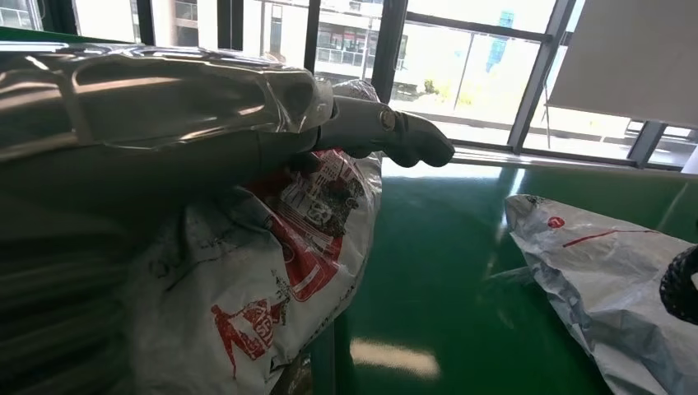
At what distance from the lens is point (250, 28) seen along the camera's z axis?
2.123m

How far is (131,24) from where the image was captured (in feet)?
6.757

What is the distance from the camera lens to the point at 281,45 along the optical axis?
85.74 inches

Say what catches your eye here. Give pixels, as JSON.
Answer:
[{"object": "package", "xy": [271, 271]}]

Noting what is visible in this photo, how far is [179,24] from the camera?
2073mm

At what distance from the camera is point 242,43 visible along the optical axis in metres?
2.150

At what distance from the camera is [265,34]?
2.141m

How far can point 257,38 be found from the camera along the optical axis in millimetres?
2151
